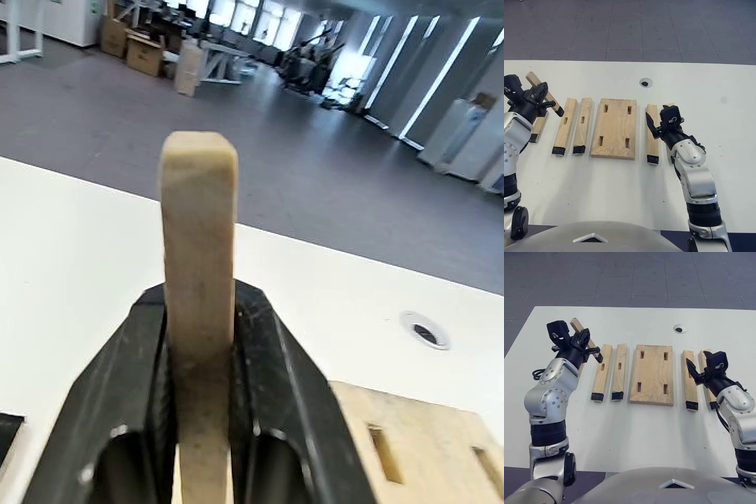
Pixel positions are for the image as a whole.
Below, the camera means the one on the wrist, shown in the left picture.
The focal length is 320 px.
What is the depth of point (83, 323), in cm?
25.4
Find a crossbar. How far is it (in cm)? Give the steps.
Position in the image: (199, 214)
Edges: (167, 320), (233, 320)
Apparent span = 233 - 167 = 66 px
True span ≈ 1.3 cm
Distance = focal length · true span / apparent span = 320 · 1.3 / 66 = 6.3 cm
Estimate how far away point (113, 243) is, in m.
0.34
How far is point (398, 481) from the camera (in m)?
0.20
